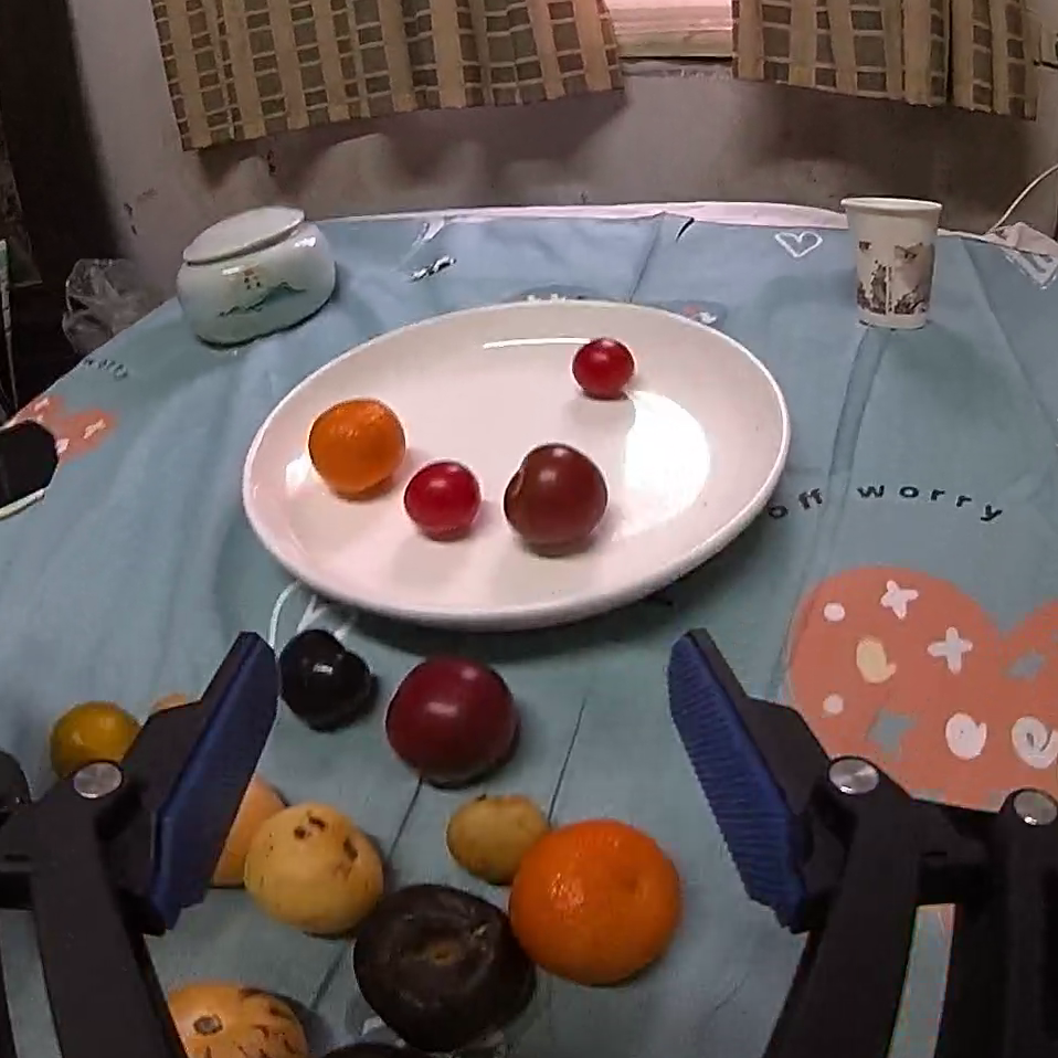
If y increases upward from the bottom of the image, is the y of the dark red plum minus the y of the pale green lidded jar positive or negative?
negative
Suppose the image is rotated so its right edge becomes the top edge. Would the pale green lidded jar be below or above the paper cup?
below
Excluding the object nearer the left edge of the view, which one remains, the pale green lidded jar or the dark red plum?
the dark red plum
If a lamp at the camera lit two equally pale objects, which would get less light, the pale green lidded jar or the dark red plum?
the pale green lidded jar
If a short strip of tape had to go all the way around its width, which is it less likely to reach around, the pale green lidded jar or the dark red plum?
the pale green lidded jar
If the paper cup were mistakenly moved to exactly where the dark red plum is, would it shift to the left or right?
left
